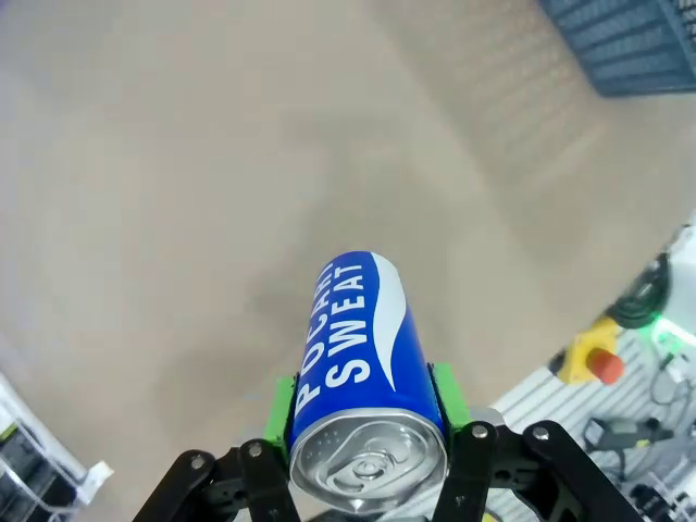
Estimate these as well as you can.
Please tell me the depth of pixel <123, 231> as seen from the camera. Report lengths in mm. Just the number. 266
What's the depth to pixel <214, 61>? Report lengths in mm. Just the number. 247
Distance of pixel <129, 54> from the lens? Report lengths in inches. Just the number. 9.3
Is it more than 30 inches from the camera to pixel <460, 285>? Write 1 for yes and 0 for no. 0
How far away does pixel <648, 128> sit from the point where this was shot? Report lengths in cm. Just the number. 29.2
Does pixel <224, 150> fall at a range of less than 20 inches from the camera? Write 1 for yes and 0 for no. 1
